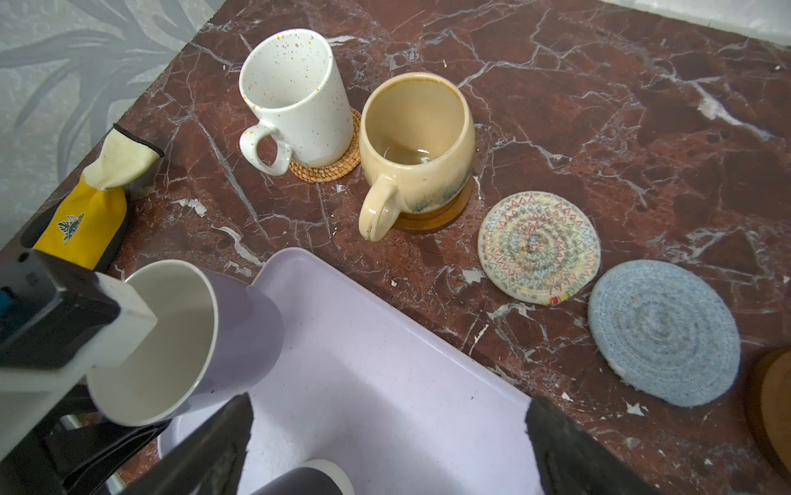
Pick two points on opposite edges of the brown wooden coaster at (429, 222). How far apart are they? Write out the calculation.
Actual size: about 7.7 cm
Opposite edges: (401, 230), (470, 197)
Size in pixels = sqrt((470 - 401)^2 + (230 - 197)^2) = 76 px
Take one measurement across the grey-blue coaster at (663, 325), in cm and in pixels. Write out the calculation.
Actual size: about 10.4 cm
Opposite edges: (639, 389), (691, 272)
Size in pixels = sqrt((691 - 639)^2 + (389 - 272)^2) = 128 px
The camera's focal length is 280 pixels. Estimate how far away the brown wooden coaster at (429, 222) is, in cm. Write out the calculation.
Depth = focal length * actual size / size in pixels = 280 * 7.7 / 76 = 28.4 cm
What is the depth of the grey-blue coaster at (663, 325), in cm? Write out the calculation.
Depth = focal length * actual size / size in pixels = 280 * 10.4 / 128 = 22.8 cm
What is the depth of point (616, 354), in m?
0.23
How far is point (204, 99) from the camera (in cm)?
40.2
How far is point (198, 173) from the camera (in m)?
0.36
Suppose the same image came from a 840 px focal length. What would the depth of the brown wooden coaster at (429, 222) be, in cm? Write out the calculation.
Depth = focal length * actual size / size in pixels = 840 * 7.7 / 76 = 85.1 cm
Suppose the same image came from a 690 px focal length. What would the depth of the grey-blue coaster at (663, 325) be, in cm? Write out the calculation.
Depth = focal length * actual size / size in pixels = 690 * 10.4 / 128 = 56.1 cm
